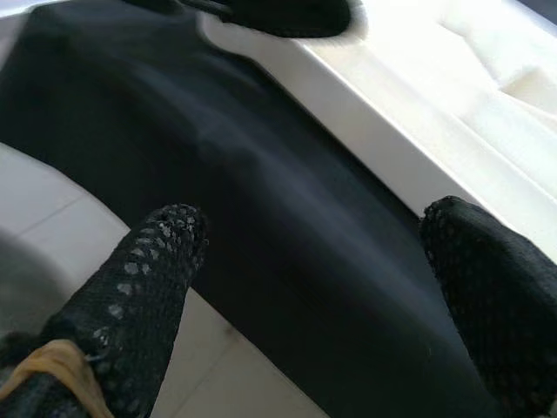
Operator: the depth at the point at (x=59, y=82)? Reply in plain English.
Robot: Seen from the camera, the point at (x=59, y=82) lies at a depth of 9 in.
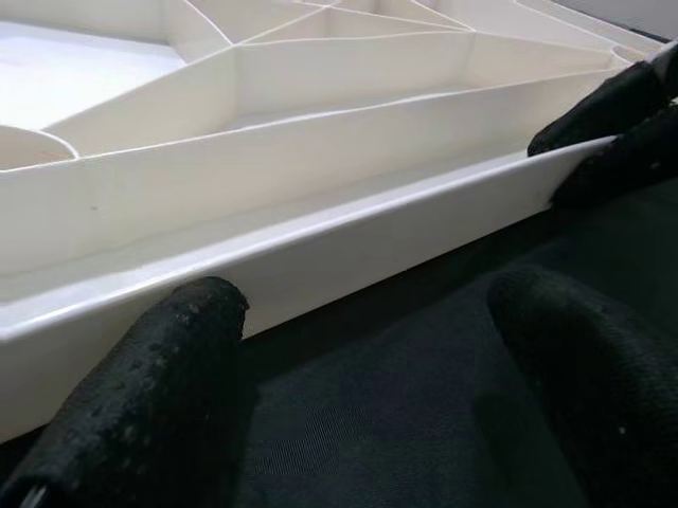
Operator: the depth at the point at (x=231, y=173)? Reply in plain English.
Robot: Seen from the camera, the point at (x=231, y=173) lies at a depth of 5 in.
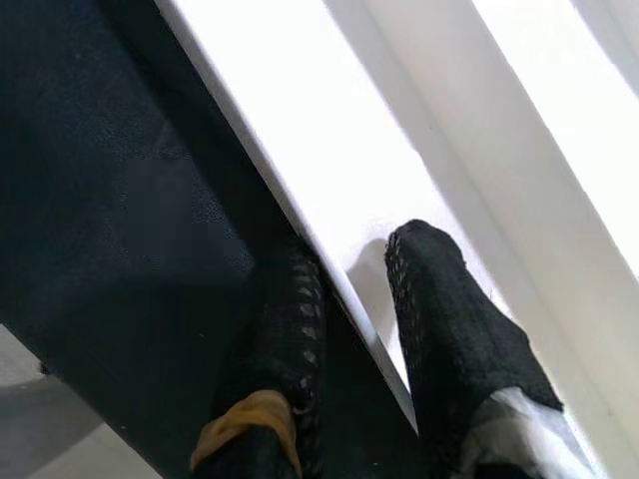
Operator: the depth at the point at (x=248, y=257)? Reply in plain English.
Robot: Seen from the camera, the point at (x=248, y=257) lies at a depth of 5 in.
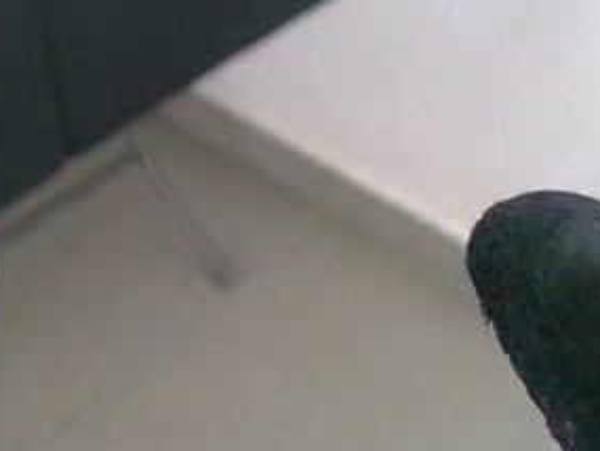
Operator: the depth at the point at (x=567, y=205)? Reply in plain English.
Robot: Seen from the camera, the point at (x=567, y=205) lies at a depth of 4 in.
